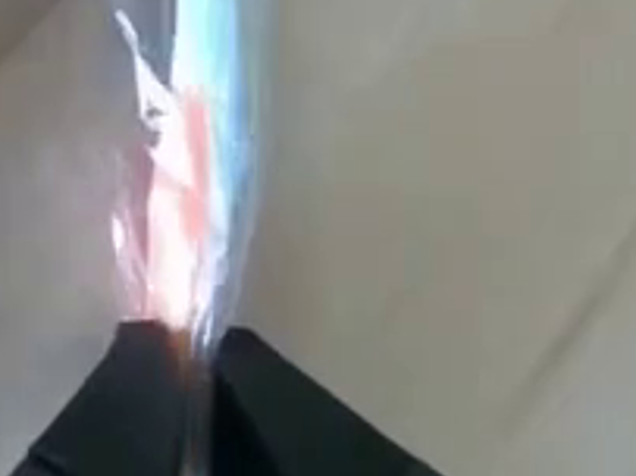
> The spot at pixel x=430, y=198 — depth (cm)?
The spot at pixel x=430, y=198 sits about 12.4cm away.
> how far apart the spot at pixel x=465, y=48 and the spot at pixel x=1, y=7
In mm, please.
Just about 55mm.
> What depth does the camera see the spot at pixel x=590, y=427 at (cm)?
That's 14.4cm.
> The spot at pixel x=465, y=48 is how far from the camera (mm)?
123mm.
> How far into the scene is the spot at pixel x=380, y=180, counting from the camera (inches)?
Somewhere near 4.7in.
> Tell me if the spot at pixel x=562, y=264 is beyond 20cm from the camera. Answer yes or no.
No
